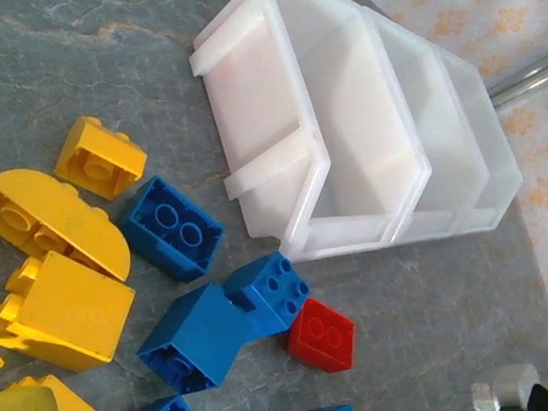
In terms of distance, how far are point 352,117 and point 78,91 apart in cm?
19.7

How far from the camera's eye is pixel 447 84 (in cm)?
45.2

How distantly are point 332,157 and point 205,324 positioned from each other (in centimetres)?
20.3

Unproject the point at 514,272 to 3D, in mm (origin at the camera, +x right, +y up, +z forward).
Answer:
(317, -89, 616)

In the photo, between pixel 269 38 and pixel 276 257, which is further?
pixel 269 38

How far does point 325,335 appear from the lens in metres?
0.29

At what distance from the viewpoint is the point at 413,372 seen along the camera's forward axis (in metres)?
0.37

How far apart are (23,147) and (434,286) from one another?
14.41 inches

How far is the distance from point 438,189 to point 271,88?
23.6 centimetres

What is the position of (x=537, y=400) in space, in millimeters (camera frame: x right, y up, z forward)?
(49, -36, 85)

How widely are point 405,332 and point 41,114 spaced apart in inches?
12.01

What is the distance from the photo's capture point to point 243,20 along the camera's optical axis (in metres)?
0.29

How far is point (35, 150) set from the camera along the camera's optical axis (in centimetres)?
23.1

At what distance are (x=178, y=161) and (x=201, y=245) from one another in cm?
6.1

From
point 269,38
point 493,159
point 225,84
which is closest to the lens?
point 269,38

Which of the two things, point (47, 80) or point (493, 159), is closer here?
point (47, 80)

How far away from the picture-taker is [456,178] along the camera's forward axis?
442mm

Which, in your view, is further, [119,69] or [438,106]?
[438,106]

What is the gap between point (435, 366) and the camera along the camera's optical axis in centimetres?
39.8

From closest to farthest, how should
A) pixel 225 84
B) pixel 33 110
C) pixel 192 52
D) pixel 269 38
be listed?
pixel 33 110
pixel 269 38
pixel 225 84
pixel 192 52

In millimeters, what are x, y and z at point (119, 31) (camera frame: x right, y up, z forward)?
(-94, 107, 300)

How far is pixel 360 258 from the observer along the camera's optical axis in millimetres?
383

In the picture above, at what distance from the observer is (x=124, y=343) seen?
0.22 metres
